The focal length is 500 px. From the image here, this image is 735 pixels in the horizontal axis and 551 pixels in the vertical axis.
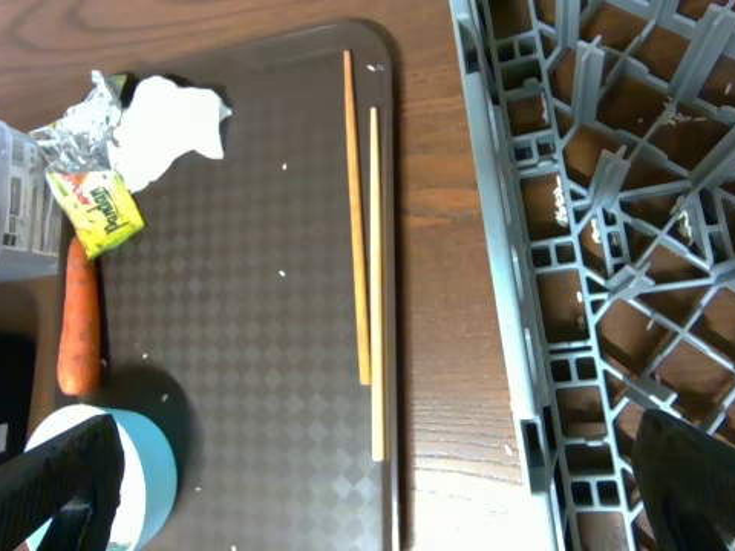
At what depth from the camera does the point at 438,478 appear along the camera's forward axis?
0.311m

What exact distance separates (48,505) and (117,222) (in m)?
0.401

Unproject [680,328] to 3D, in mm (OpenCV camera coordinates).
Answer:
(166, 28, 257)

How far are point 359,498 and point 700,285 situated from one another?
0.790ft

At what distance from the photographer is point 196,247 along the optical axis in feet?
1.298

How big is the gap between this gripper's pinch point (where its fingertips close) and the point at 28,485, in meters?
0.056

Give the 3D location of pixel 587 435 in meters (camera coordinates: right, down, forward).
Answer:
(0.124, 0.090, 0.277)

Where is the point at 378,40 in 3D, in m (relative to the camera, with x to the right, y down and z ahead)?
(0.009, -0.170, 0.356)

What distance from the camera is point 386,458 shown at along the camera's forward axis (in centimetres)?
31.8

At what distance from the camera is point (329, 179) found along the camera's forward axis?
36.1 cm

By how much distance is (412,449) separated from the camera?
0.318m

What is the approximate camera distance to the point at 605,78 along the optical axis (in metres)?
0.291

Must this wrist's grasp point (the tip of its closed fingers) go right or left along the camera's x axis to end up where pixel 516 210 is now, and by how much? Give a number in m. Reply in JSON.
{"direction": "right", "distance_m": 0.076}

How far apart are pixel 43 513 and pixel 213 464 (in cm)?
32.6

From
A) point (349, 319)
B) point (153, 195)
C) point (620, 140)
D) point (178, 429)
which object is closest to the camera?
point (620, 140)

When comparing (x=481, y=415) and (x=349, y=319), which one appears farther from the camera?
(x=349, y=319)

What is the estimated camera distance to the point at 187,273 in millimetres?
395

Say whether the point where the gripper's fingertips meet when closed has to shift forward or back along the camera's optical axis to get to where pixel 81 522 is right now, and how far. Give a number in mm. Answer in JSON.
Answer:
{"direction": "back", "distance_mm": 17}

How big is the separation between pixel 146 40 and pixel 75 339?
26.8 cm

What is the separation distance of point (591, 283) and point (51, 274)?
0.443 meters

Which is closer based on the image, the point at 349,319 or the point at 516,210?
the point at 516,210

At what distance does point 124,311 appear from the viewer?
16.29 inches

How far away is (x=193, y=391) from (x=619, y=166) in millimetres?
323

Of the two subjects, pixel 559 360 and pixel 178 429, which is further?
pixel 178 429

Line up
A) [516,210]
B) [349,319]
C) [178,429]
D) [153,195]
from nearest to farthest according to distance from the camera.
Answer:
1. [516,210]
2. [349,319]
3. [178,429]
4. [153,195]

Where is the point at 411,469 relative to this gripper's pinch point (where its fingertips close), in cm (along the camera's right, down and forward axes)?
(2.6, 8.9, 22.2)

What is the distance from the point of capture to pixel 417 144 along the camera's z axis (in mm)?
343
